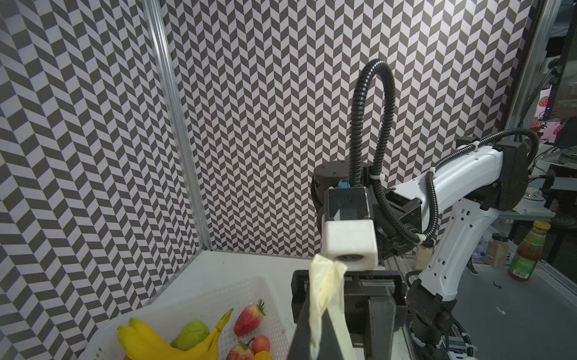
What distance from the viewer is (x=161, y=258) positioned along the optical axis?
0.639 metres

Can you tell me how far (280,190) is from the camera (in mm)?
727

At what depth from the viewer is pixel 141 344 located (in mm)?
373

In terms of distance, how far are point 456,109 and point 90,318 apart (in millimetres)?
1043

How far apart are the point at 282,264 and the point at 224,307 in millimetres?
247

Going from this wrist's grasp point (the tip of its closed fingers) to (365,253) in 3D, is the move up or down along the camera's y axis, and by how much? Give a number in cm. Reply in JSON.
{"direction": "up", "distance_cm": 2.0}

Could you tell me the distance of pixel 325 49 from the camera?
22.01 inches

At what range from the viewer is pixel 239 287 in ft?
1.697

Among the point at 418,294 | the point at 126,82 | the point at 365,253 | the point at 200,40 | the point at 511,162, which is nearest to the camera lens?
the point at 365,253

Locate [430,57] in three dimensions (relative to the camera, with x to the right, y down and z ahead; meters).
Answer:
(0.317, -0.346, 0.536)

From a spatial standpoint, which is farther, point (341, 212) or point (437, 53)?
point (437, 53)

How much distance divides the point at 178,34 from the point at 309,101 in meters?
0.420

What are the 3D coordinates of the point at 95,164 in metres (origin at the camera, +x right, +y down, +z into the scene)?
(-0.487, -0.067, 0.456)

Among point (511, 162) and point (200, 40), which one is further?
point (200, 40)

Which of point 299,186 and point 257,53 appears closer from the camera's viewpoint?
point 257,53

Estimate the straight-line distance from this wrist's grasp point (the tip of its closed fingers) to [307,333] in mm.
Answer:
24

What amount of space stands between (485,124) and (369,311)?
0.672 m

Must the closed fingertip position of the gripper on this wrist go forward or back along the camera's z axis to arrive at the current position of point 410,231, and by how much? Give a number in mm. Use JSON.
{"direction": "forward", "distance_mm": 160}

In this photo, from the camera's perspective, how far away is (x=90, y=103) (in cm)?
44.1

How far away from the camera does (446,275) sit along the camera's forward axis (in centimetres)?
39.4

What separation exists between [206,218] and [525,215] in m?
1.409

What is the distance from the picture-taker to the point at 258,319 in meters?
0.480

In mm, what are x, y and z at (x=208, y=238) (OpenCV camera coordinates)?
(-418, 164, 824)

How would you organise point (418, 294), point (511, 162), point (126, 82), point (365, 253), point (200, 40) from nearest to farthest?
point (365, 253), point (511, 162), point (418, 294), point (126, 82), point (200, 40)

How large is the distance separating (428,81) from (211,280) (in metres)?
0.851

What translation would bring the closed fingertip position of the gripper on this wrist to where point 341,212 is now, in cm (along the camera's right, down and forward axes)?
(2.1, -4.1, 3.6)

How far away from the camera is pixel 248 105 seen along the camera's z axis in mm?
635
